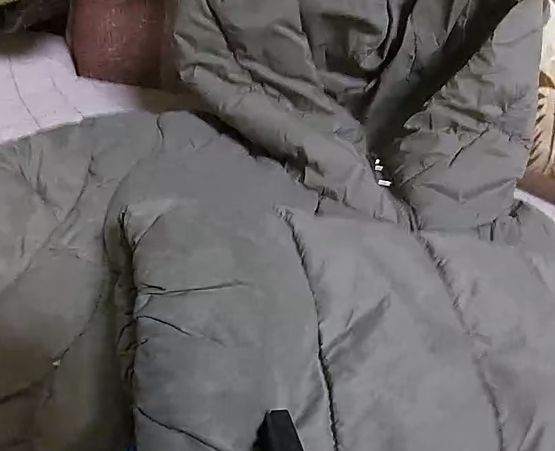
Input: How far away does the surface at [504, 325] sit from the point where this was shot?
Output: 19.5 cm
Input: Which is more close to camera, the surface at [498, 356] or the surface at [89, 407]?
Output: The surface at [89, 407]
Input: Tell me how far into the scene the surface at [232, 103] sits, measured from the camera.
Output: 25.1 cm
Input: Tell me the distance from the viewpoint to the surface at [310, 44].
Output: 29.0 cm
Input: the camera and the surface at [80, 430] more than 20 cm apart? Reply YES or NO.
Output: NO
Input: How far does the surface at [356, 96] lie from the point of view of this shot?
Output: 32.1 cm
Input: How far are the surface at [310, 44] and the surface at [232, 103] from each other?
Output: 8.6 cm
Input: What is the distance between the surface at [498, 356] and the surface at [356, 96], measured point to point?
Output: 21.4 cm
